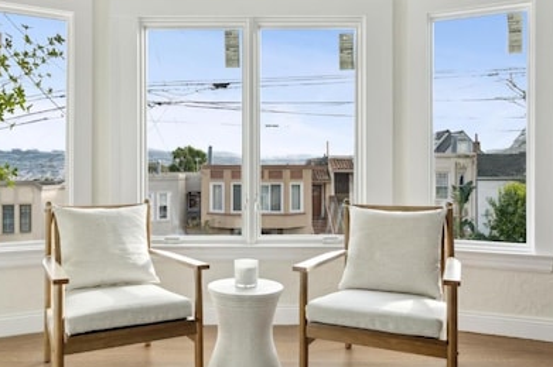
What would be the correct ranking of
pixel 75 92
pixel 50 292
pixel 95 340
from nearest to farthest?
pixel 95 340, pixel 50 292, pixel 75 92

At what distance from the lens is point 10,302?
3365 millimetres

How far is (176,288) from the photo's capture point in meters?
3.66

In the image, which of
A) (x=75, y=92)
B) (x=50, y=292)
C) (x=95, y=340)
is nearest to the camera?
(x=95, y=340)

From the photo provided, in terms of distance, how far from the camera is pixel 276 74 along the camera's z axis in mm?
3754

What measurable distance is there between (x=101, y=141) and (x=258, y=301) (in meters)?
1.64

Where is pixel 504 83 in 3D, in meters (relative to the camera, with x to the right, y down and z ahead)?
(1.47, -0.65, 3.63)

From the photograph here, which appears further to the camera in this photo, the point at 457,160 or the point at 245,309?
the point at 457,160

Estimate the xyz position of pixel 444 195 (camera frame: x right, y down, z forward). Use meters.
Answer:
(1.12, 0.08, 3.77)

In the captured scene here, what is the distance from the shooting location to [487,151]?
3689 millimetres

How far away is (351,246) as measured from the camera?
300 cm

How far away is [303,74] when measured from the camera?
3770 mm

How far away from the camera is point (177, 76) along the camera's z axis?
3.69 metres

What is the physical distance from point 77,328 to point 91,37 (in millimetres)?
2026

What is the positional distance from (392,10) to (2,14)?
2.57 m

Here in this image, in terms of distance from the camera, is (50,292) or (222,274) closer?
(50,292)

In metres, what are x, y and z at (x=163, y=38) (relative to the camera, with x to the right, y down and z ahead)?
(-0.78, -1.00, 3.67)

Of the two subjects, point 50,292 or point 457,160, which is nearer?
point 50,292

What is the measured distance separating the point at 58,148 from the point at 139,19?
1.03 metres

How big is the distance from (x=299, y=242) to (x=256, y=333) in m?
1.15

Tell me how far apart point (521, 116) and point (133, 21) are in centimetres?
260

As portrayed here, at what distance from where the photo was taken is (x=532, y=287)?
3.52 m

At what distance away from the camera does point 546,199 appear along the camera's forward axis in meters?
3.46
